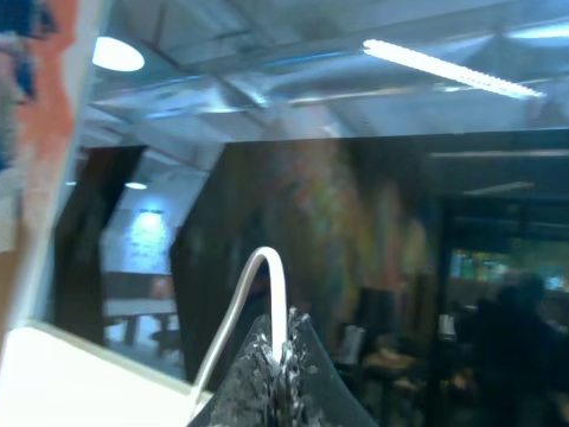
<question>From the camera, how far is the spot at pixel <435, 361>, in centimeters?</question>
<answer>Maybe 69.0 centimeters.</answer>
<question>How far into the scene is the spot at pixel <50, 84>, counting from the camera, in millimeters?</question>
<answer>Around 870 millimeters.</answer>
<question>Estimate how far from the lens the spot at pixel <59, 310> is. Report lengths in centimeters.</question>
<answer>It's roughly 112.2 centimeters from the lens.</answer>
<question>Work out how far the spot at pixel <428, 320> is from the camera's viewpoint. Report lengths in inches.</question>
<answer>About 28.1 inches from the camera.</answer>
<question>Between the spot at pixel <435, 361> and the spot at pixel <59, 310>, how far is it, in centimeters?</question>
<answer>Straight line: 103.6 centimeters.</answer>
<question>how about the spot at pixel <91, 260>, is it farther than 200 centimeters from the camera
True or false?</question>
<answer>false</answer>
